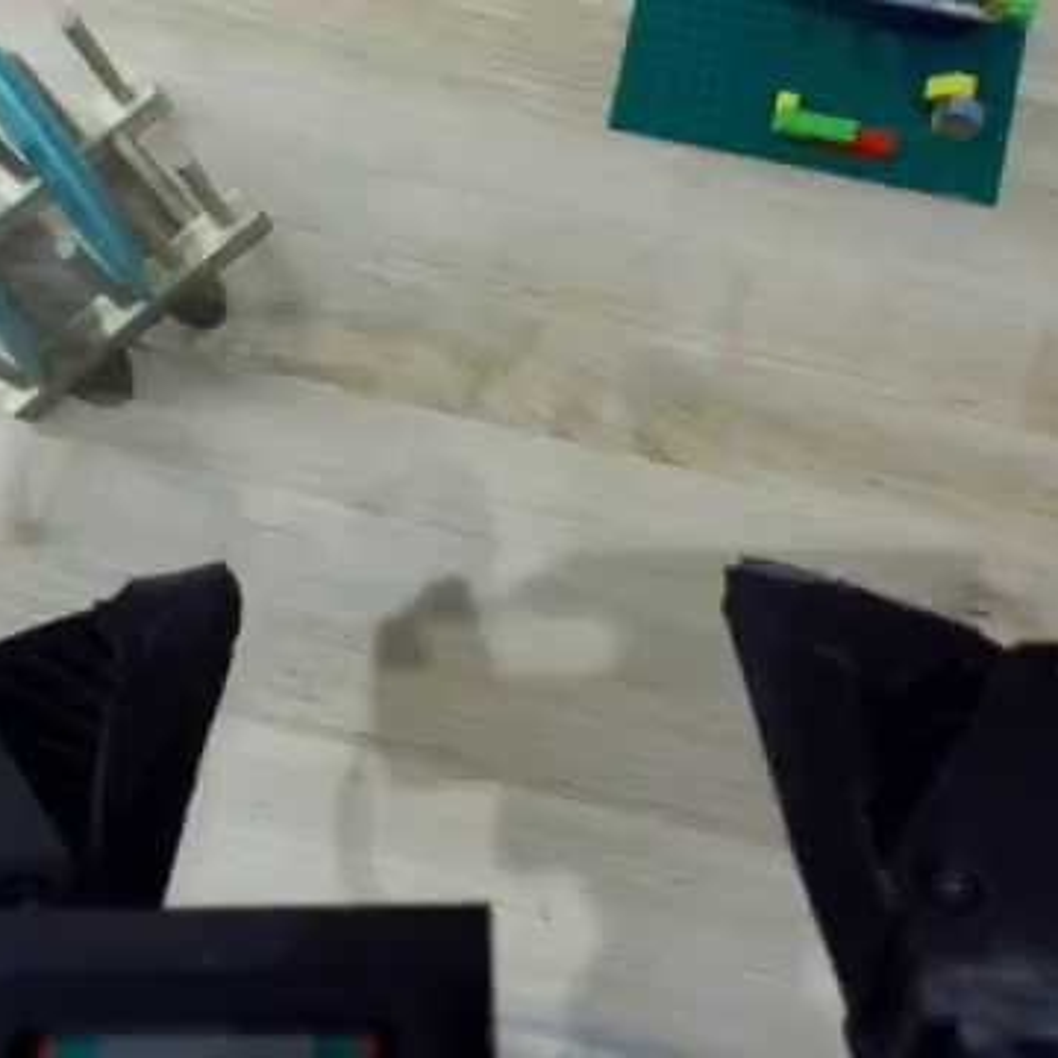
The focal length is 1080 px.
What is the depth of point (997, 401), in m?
0.43
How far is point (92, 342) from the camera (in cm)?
42.2
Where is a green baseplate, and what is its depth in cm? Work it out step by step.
Position in the image: (718, 54)
Edges: (627, 42), (1011, 114)
Apparent span = sqrt((1011 - 627)^2 + (114 - 42)^2) = 391 px
Real span: about 16.0 cm
Depth = focal length * real span / apparent span = 1080 * 16.0 / 391 = 44.2 cm
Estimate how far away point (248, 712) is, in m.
0.42
